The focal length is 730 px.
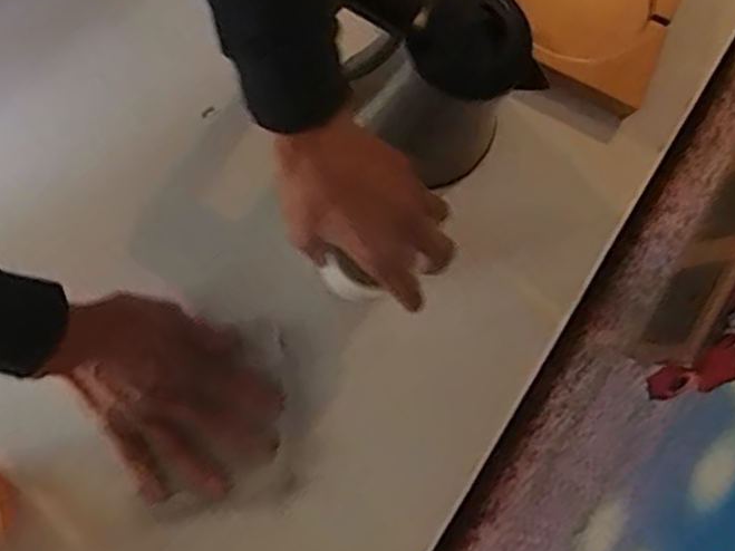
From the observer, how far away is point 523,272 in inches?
24.75

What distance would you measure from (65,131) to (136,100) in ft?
0.248

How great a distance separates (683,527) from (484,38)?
0.296 metres

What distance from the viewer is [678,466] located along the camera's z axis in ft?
1.385

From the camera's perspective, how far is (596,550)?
452 millimetres

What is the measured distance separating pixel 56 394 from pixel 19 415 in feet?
0.094

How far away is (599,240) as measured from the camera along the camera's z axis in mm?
615

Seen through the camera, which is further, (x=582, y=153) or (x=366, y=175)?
(x=582, y=153)

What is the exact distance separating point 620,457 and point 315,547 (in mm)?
242

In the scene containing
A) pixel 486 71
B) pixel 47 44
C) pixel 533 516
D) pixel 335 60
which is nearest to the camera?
pixel 335 60

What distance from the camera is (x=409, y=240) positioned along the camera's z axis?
0.480m

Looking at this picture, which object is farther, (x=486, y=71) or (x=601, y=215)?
(x=601, y=215)

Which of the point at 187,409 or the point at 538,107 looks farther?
the point at 538,107

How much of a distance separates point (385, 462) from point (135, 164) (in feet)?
1.252

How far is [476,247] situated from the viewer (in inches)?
24.87

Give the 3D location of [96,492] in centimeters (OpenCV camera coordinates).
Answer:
(-20.0, 15.3, 57.9)

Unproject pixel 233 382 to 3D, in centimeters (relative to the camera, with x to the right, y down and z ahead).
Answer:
(-10.5, 7.8, 60.0)

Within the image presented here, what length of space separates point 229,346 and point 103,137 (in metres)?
0.283

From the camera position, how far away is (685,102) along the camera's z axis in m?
0.759

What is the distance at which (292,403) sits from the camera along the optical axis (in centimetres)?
61.8

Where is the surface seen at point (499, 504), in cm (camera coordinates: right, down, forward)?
(10.0, 16.8, 60.4)

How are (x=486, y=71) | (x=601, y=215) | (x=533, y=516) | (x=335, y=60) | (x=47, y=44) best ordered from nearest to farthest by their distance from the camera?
(x=335, y=60) → (x=486, y=71) → (x=533, y=516) → (x=601, y=215) → (x=47, y=44)

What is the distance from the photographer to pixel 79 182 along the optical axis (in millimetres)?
733
